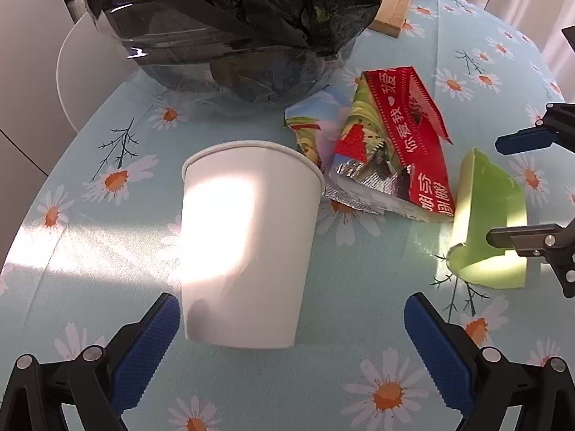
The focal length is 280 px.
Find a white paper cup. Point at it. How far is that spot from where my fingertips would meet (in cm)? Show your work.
Where the fingertips would meet: pixel (290, 290), depth ≈ 13.1 cm
White paper cup: pixel (250, 195), depth ≈ 12.0 cm
Forward = object depth - fingertip depth = 12.0 - 13.1 = -1.1 cm
Right of the fingertips ≈ -1.7 cm
Down from the fingertips ≈ -4.4 cm
Straight-line distance = √(forward² + right² + down²) = √((-1.1)² + (-1.7)² + (-4.4)²) = 4.8 cm
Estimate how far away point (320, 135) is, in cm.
15.1
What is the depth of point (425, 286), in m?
0.164
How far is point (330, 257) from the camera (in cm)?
17.1
